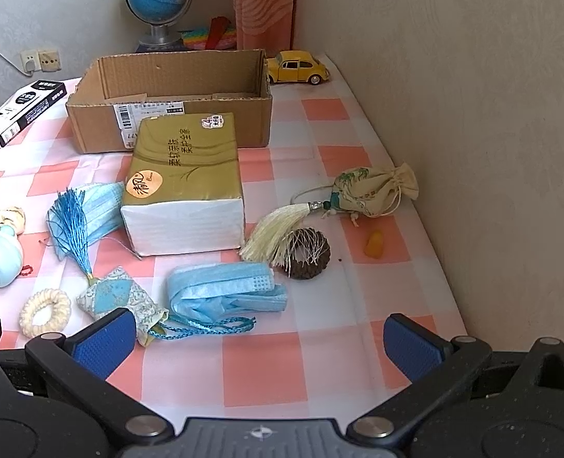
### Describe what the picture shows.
A gripper reaches over a table with a pink and white checked surface that holds an assortment of small household items beside a plain wall.

### Is the wall at (x=533, y=103) out past 400 millimeters from the camera? Return a boolean.
false

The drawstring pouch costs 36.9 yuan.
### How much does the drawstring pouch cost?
The drawstring pouch costs 36.9 yuan.

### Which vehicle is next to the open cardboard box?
a yellow toy car

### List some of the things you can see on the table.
cardboard box, toy car, face masks, pouch, gold and white pack

